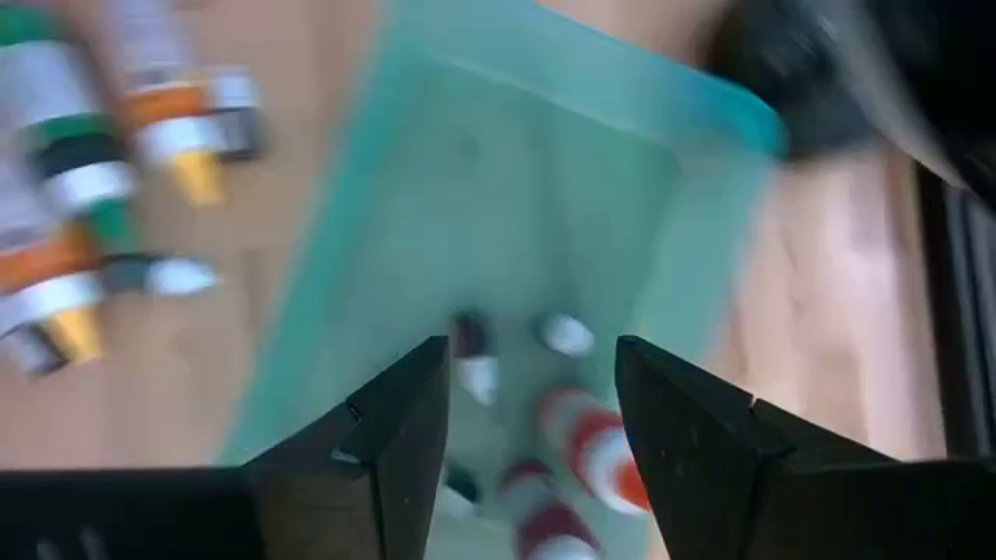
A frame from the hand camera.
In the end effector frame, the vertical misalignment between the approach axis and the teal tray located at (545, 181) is 0.3 in up.
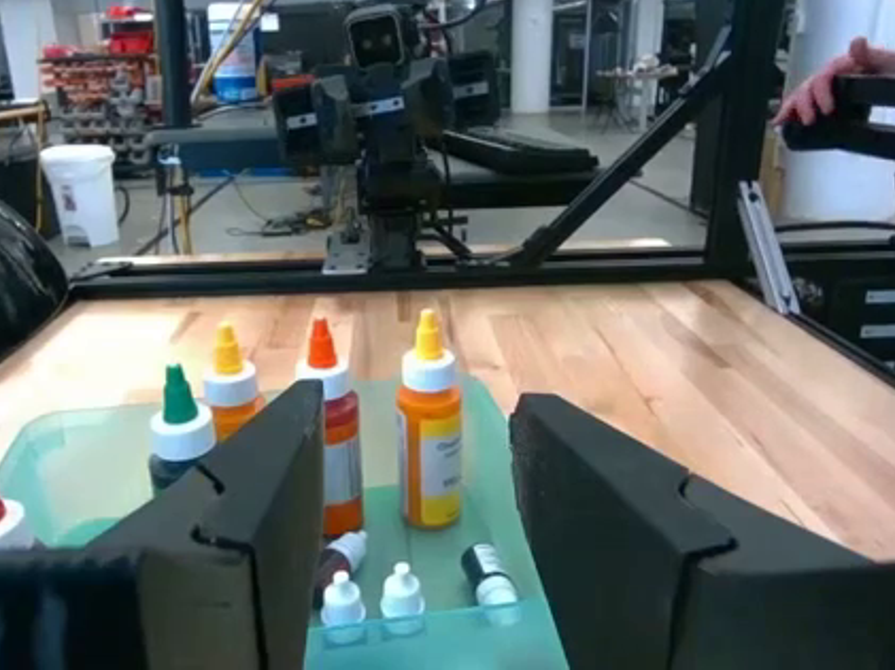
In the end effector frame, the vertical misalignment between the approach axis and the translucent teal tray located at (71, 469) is 6.4 in down.
